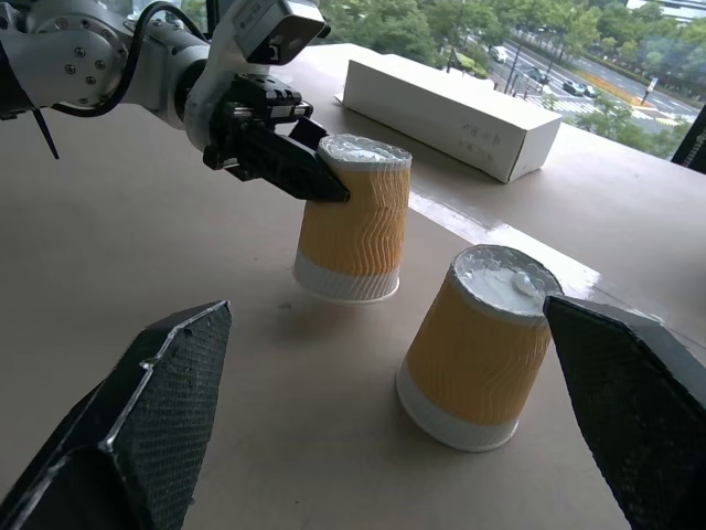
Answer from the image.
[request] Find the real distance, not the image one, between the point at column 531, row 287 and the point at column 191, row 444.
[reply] 166 millimetres
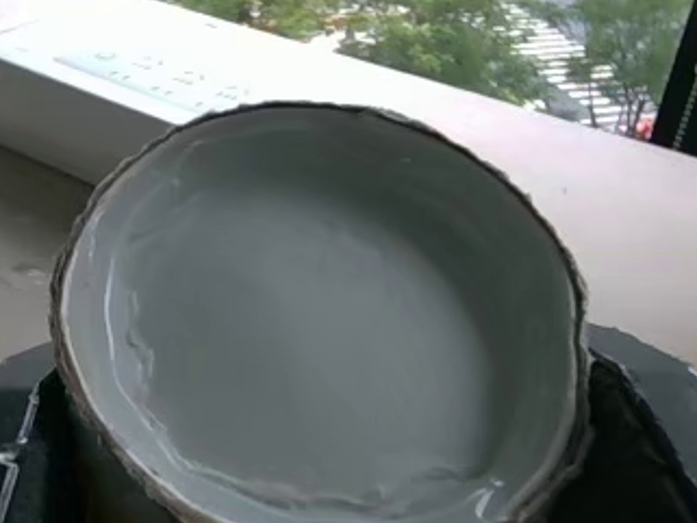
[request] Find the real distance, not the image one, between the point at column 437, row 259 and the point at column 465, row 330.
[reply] 8 millimetres
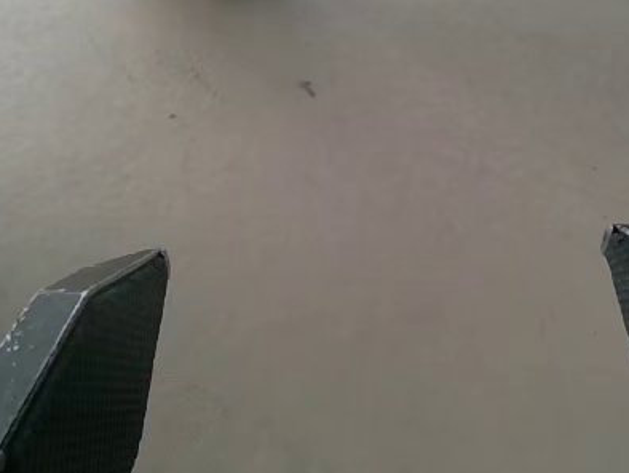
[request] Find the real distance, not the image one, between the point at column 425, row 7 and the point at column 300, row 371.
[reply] 218 millimetres
